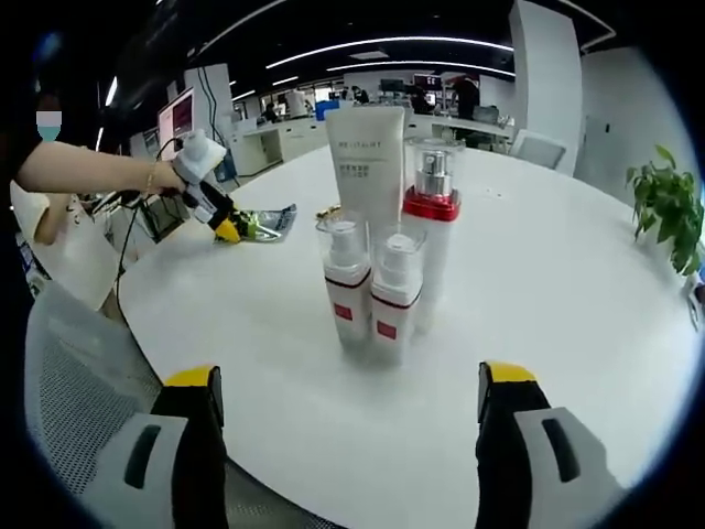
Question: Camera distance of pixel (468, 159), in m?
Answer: approximately 0.685 m

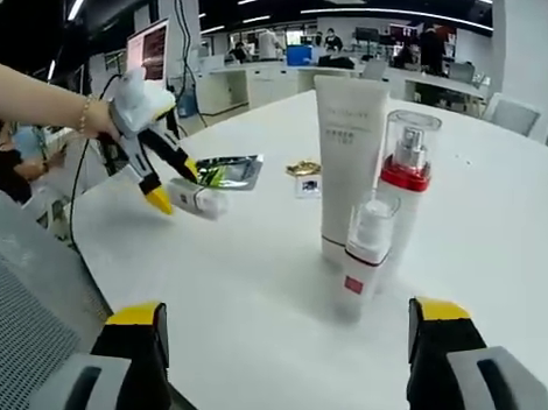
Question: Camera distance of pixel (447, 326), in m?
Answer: approximately 0.070 m

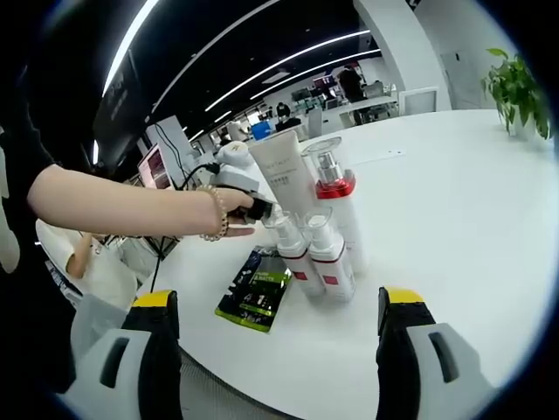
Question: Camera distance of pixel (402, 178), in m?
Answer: approximately 0.333 m

